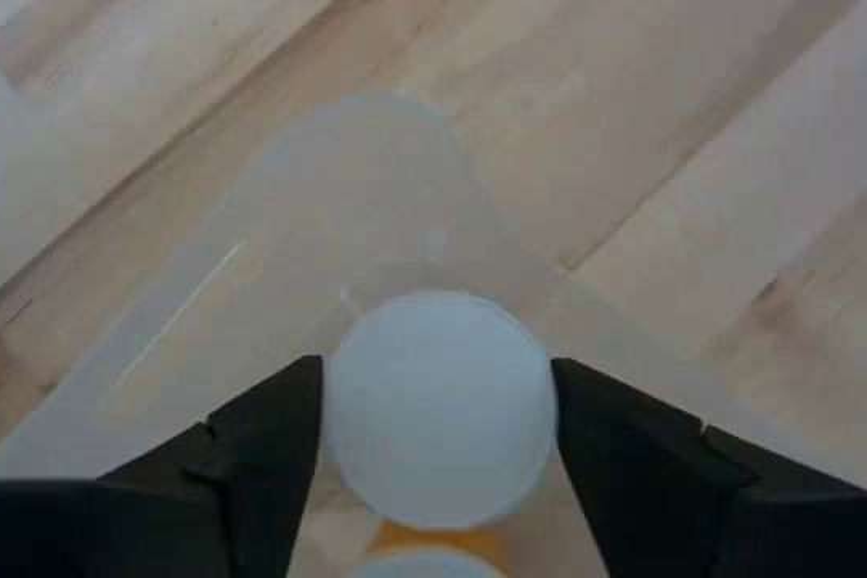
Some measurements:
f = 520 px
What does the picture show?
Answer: Two black gripper jaws flank a round white object, with part of another pale rounded object below it and a translucent item with a rounded corner lying on a light wood-grain surface.
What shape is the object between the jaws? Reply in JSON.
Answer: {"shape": "round"}
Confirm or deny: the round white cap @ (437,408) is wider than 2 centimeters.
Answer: Yes
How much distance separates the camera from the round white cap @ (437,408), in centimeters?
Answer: 9
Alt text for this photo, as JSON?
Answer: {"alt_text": "Black gripper jaws on either side of a round white object, above a translucent sheet-like item on a wood-look surface"}
